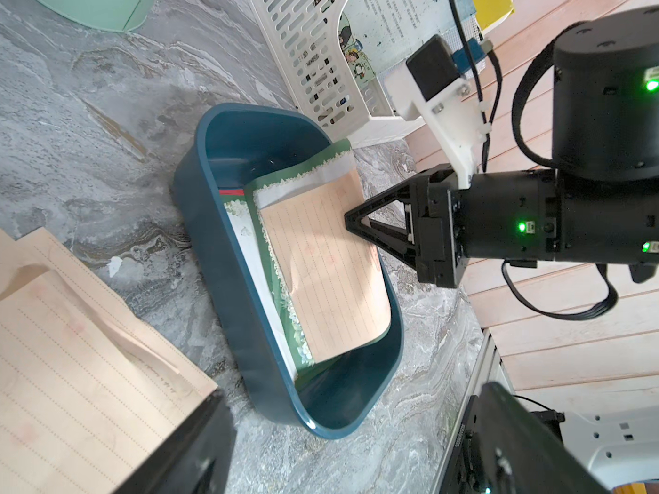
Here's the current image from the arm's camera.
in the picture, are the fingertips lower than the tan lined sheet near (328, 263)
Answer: yes
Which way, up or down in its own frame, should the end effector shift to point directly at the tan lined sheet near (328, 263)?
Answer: down
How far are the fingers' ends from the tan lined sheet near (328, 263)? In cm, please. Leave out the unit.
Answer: 15.9
